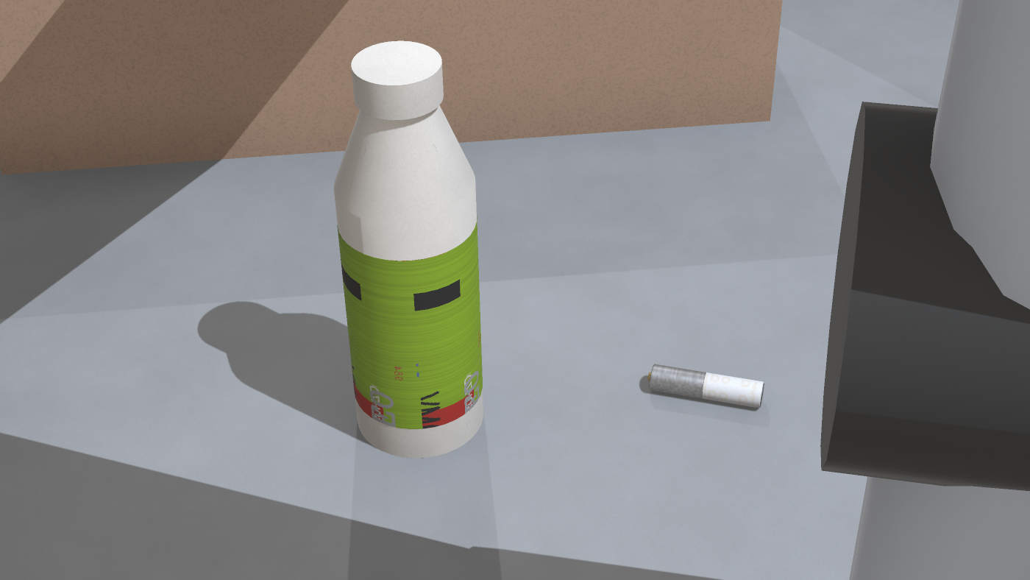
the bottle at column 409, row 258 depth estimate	52.2 cm
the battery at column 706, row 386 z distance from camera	59.7 cm
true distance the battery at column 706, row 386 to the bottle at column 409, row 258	14.2 cm
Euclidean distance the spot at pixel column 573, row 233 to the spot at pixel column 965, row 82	41.3 cm
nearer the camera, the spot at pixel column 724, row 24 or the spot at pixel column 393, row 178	the spot at pixel column 393, row 178
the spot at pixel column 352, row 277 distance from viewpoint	53.9 cm
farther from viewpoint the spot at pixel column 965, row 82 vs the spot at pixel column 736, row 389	the spot at pixel column 736, row 389
